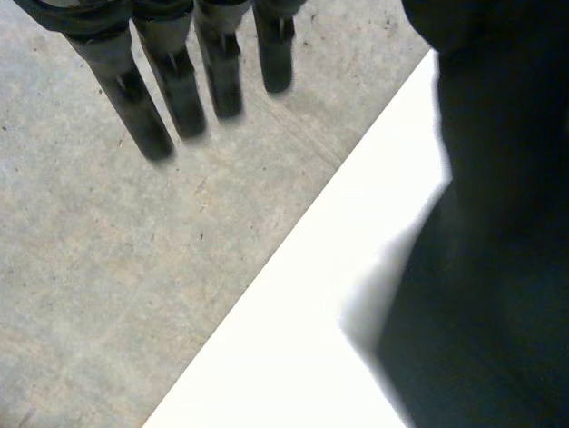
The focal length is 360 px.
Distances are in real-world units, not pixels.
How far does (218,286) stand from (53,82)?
342 mm

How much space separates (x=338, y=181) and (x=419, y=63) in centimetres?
24.1

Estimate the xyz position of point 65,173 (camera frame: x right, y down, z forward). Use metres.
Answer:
(-0.284, -0.053, 0.458)

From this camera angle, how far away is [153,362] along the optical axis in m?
0.51

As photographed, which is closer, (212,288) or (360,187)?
(360,187)

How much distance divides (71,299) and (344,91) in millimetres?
482

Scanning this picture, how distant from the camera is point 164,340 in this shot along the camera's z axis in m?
0.51

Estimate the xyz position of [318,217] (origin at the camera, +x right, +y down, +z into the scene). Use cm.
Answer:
(4.5, 0.5, 46.3)

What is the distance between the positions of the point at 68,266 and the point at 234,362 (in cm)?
26.6

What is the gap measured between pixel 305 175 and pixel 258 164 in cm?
7.2

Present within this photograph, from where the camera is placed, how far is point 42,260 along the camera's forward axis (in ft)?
1.51

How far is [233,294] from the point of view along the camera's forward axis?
1.708 ft

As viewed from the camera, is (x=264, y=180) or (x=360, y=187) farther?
(x=264, y=180)

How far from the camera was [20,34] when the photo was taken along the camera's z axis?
1.424ft

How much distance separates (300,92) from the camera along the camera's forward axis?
1.697 ft

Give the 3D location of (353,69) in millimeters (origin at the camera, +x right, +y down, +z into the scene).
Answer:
(103, -216, 531)

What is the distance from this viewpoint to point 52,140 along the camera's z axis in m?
0.45

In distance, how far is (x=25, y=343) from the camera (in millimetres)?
467

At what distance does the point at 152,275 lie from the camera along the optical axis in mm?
493

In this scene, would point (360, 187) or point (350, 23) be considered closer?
point (360, 187)

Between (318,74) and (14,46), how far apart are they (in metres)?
0.39
